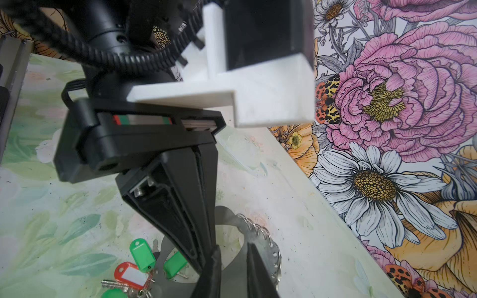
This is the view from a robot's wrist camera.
Okay, the surface at [72, 224] versus the surface at [384, 90]: which one's closer to the camera? Answer in JSON.
Answer: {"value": "surface at [72, 224]"}
Which is the closer of the two, the surface at [255, 160] or the keys at [131, 274]? Answer in JSON.
Answer: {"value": "keys at [131, 274]"}
Please estimate how far the keys at [131, 274] lies from the surface at [180, 272]. [mm] Answer in JSON.
Answer: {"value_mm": 66}
Which sits closer to the camera, the surface at [180, 272] or the surface at [196, 41], in this frame? Answer in JSON.
Answer: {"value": "surface at [196, 41]"}
Distance of the surface at [46, 21] from the lens (mm)? Answer in JSON.
Answer: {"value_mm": 72}
What's the camera's distance to the surface at [174, 57] (mm)? Answer in JSON.
Answer: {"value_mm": 94}
